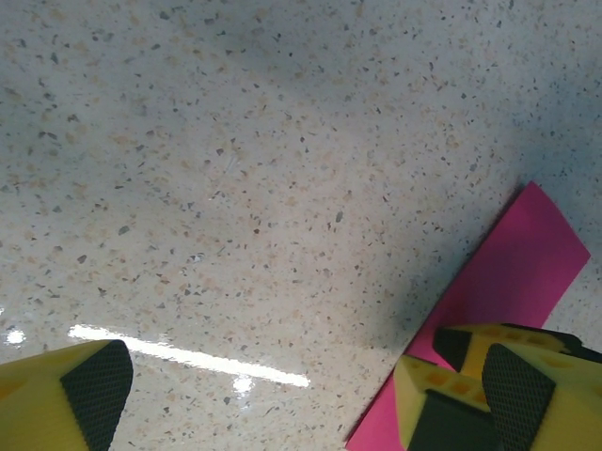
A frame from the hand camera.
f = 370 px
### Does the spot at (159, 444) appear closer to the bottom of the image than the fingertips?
Yes.

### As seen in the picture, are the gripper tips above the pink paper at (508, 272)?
No.

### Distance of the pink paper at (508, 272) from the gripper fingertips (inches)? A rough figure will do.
That's about 8 inches.

